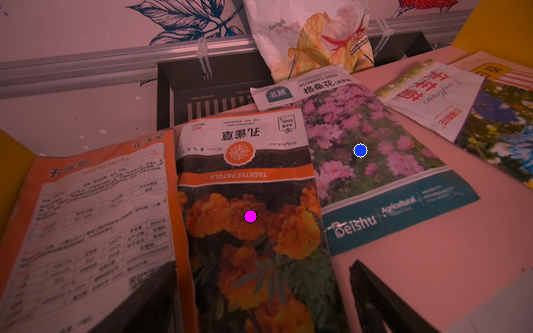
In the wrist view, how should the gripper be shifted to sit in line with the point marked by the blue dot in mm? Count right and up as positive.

(74, 32)

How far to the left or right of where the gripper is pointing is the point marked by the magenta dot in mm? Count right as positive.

-8

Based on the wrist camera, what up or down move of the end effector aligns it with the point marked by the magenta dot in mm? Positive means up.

7

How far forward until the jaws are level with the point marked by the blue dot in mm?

69

